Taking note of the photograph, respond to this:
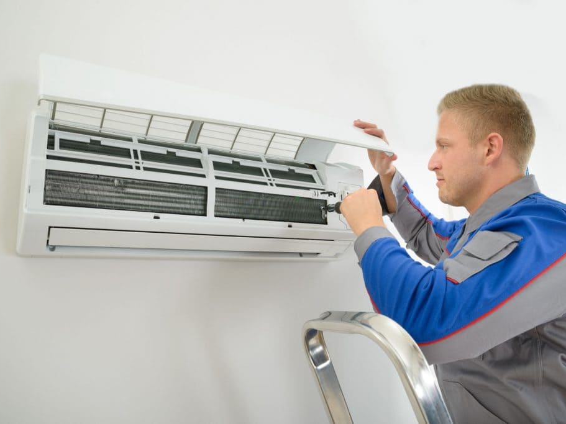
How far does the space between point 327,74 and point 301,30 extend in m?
0.21

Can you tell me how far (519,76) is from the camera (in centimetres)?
243

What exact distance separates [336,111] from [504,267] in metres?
1.10

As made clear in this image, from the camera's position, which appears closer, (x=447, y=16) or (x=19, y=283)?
(x=19, y=283)

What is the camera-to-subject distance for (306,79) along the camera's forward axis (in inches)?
77.0

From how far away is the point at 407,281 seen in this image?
113cm

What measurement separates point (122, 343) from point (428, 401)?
920 millimetres

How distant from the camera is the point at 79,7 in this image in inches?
59.3

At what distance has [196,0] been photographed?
1.73 metres

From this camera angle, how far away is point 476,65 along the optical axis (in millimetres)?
2412

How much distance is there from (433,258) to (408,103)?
33.3 inches

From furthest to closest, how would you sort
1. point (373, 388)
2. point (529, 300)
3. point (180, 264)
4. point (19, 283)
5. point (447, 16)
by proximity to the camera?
point (447, 16) > point (373, 388) > point (180, 264) > point (19, 283) > point (529, 300)

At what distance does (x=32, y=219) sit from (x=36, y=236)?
0.08 m

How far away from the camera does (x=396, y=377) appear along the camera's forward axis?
1.92m

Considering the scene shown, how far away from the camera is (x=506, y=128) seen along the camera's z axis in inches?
57.3

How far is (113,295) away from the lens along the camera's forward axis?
1423mm

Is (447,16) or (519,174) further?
(447,16)

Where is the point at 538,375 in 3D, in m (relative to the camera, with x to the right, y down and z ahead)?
(0.67, 0.43, 1.22)

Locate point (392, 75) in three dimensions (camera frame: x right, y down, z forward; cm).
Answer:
(52, -64, 221)

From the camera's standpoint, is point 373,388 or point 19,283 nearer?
point 19,283

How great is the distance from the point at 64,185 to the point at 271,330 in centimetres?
86

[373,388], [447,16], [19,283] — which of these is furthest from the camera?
[447,16]

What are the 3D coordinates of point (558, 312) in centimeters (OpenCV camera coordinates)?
(67, 25, 114)
